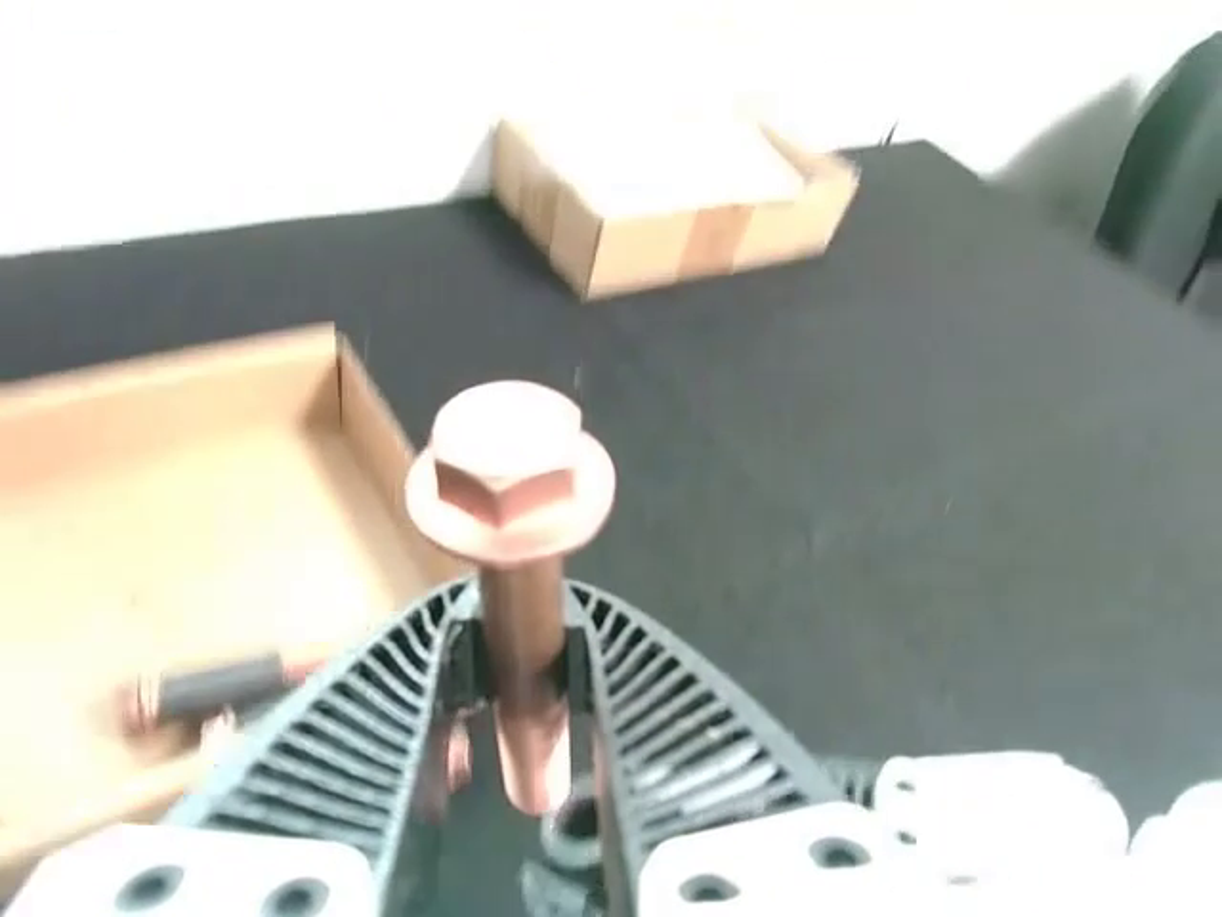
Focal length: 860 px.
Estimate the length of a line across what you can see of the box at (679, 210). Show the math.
Real span ≈ 23.3 cm
Opposite edges: (506, 210), (844, 210)
Apparent span = 844 - 506 = 338 px
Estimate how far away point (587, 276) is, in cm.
50.8
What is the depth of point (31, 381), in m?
0.396
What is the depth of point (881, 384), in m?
0.474
